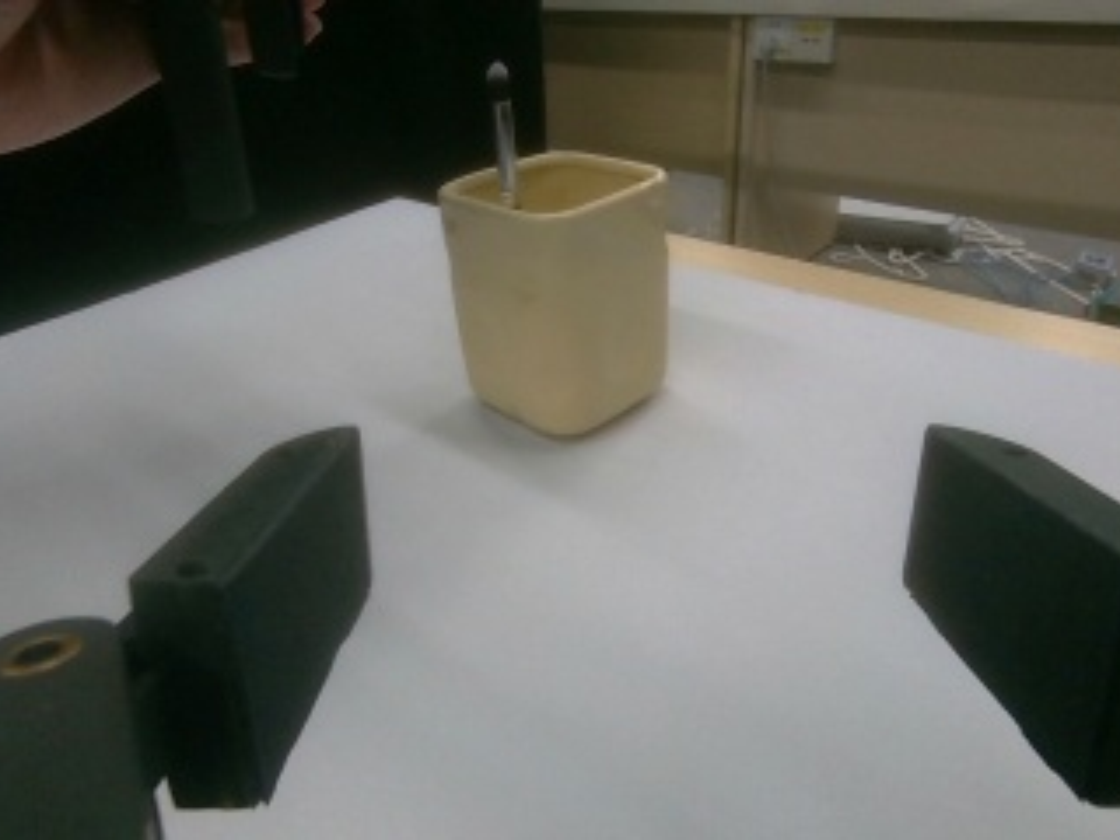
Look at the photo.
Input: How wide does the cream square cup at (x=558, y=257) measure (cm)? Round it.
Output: Close to 10 cm.
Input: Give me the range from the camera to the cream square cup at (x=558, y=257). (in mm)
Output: Roughly 302 mm from the viewpoint.
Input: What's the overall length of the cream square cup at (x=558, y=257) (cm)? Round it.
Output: My estimate is 14 cm.
